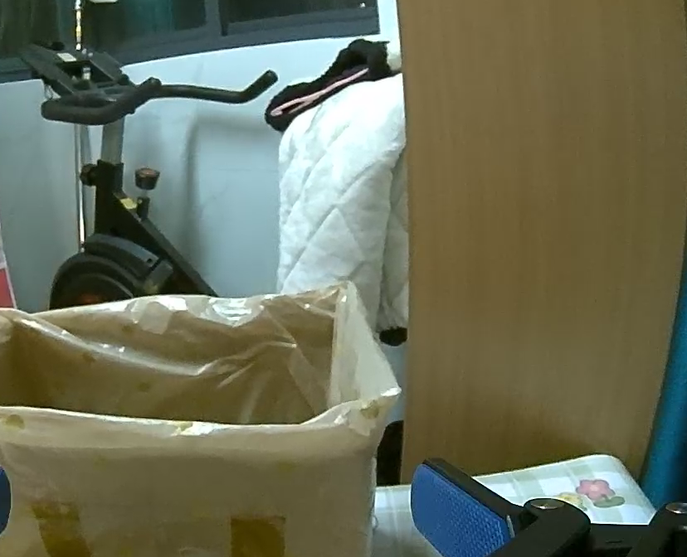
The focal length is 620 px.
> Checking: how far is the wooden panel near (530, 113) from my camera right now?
It's about 0.599 m away.
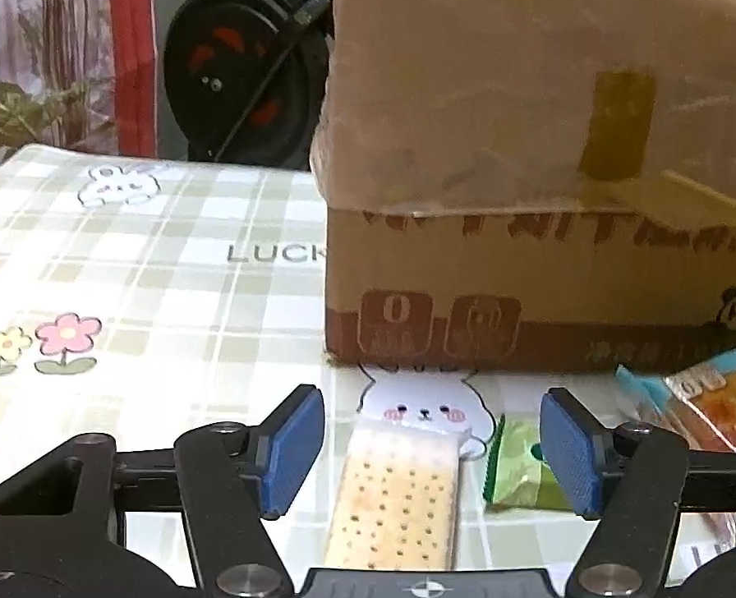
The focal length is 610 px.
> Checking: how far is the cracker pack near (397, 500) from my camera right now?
It's about 0.241 m away.
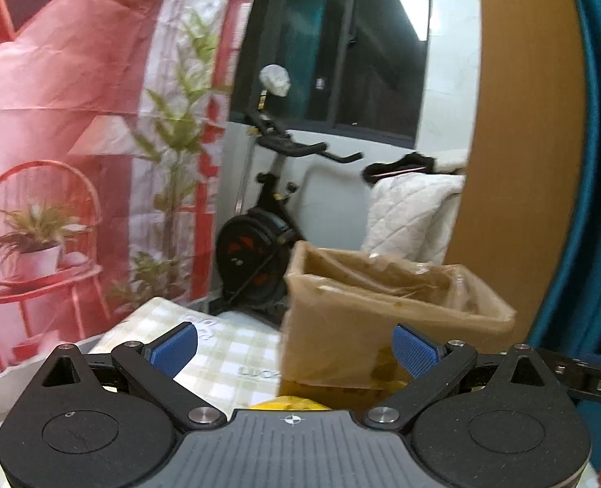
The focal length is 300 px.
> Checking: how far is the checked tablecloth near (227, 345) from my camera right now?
It's about 0.535 m away.
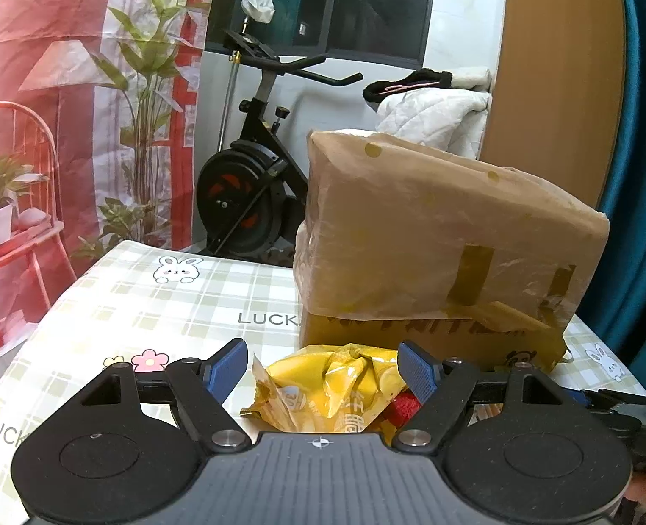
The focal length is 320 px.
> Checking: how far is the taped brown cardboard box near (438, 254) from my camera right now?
It's about 0.220 m away.
